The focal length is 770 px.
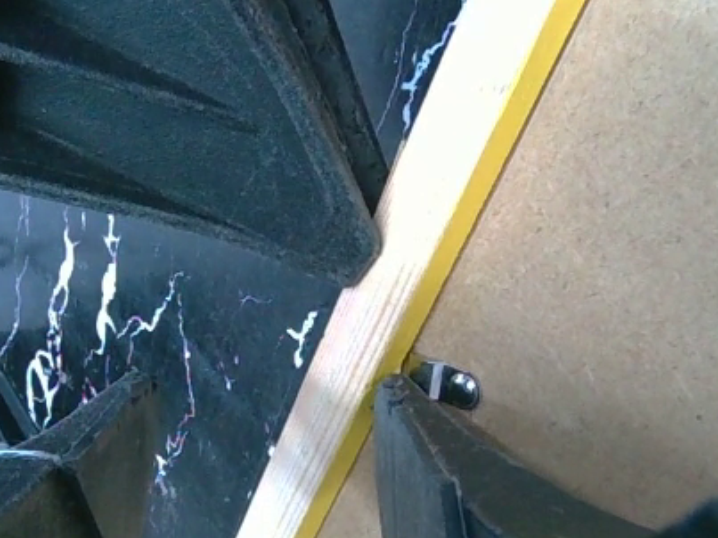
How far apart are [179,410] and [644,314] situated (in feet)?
0.506

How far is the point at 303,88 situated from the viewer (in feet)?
0.389

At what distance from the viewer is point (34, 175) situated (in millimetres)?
124

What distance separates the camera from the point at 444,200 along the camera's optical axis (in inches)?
5.28

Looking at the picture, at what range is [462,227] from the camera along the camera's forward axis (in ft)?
0.449

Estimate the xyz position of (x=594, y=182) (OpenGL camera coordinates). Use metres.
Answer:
(0.036, 0.013, -0.123)

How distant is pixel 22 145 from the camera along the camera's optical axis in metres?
0.126

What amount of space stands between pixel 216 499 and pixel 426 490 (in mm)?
145

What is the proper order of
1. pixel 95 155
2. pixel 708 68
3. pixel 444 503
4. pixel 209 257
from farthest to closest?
1. pixel 209 257
2. pixel 95 155
3. pixel 708 68
4. pixel 444 503

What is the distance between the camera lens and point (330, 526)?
0.555 ft

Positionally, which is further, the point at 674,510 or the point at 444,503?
the point at 674,510

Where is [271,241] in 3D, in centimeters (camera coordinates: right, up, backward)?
(-1.6, 0.5, -13.6)

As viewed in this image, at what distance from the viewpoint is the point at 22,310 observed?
12.56 inches

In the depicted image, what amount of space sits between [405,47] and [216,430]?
0.389 feet

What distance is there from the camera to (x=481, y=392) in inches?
5.49

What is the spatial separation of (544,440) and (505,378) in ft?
0.041

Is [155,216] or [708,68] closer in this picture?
[708,68]

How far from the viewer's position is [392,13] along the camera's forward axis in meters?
0.163

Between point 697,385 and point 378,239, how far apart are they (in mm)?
57

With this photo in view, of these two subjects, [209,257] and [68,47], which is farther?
[209,257]

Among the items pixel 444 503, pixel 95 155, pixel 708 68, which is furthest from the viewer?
pixel 95 155

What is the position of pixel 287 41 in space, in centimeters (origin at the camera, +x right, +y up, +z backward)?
(-1.1, 3.4, -11.6)

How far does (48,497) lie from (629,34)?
101mm
